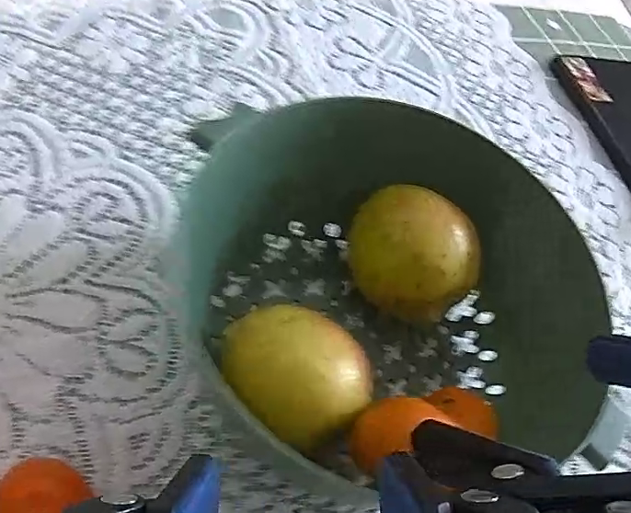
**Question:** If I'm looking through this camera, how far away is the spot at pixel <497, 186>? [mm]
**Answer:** about 341 mm

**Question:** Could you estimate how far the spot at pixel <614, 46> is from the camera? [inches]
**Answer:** about 24.1 in

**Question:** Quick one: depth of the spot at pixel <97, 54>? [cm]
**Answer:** about 41.4 cm

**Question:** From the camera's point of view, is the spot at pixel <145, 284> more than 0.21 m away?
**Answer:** yes

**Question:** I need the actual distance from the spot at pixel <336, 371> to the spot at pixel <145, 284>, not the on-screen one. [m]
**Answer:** about 0.116 m

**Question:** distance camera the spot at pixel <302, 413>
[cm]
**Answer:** about 26.1 cm

